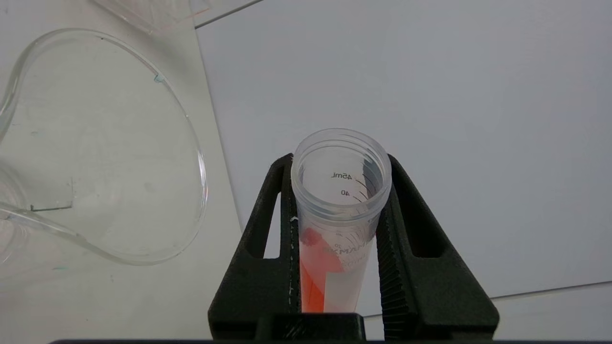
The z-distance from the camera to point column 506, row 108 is 31.4 centimetres.
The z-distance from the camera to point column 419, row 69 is 33.3 centimetres.
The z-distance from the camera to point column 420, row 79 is 33.3 centimetres.
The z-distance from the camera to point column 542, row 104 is 30.6 centimetres.
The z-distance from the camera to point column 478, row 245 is 32.1 centimetres.
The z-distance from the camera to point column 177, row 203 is 28.2 centimetres.
